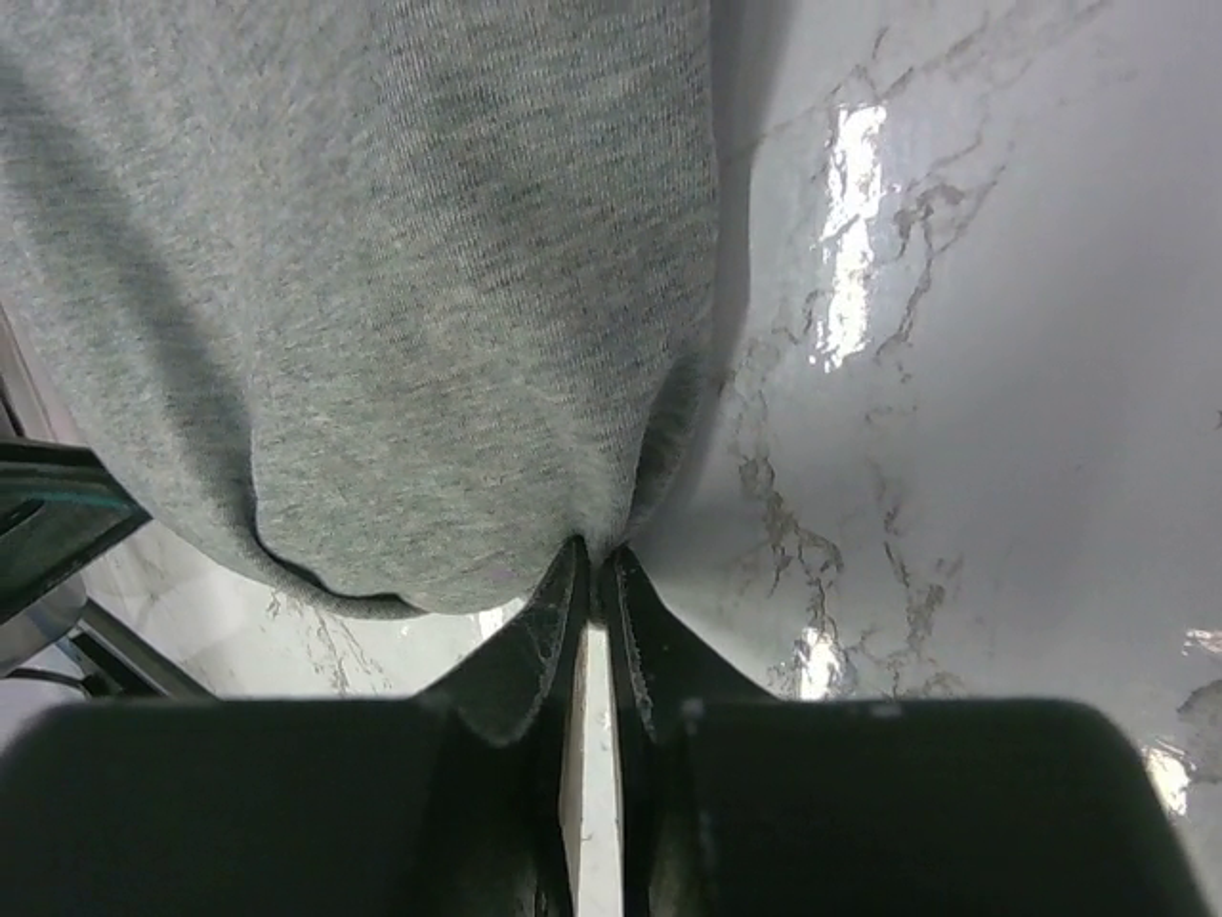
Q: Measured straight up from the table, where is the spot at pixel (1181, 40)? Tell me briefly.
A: Measured up from the table, the spot at pixel (1181, 40) is at 0.0 cm.
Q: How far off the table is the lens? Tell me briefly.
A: The camera is 10.2 cm above the table.
